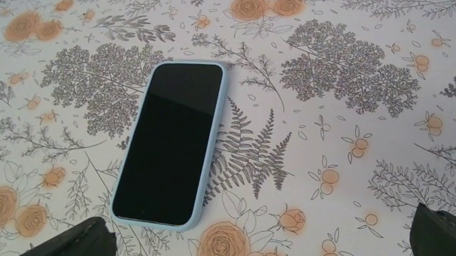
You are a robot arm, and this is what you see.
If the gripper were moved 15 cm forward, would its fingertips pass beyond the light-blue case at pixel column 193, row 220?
Yes.
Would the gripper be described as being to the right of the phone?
Yes.
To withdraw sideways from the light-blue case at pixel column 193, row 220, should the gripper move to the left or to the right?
right
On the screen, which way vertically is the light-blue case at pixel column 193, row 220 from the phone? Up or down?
down
